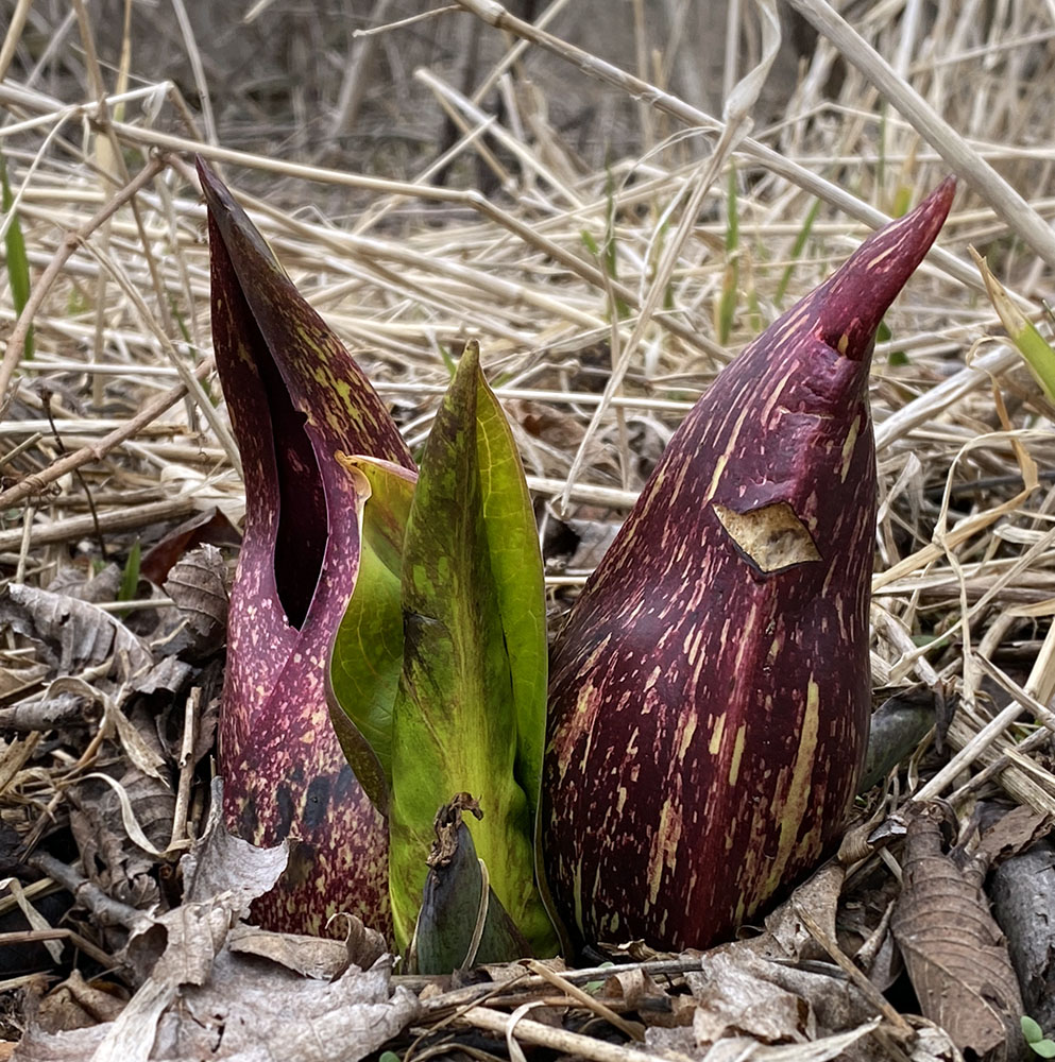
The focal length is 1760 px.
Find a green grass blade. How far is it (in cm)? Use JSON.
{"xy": [731, 263], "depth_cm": 51.7}
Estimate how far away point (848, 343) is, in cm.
24.6
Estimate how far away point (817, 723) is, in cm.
25.5
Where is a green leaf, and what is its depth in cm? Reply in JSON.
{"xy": [470, 657], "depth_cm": 25.5}
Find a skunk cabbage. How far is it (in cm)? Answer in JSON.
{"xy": [728, 636], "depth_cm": 25.1}
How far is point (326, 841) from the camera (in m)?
0.268
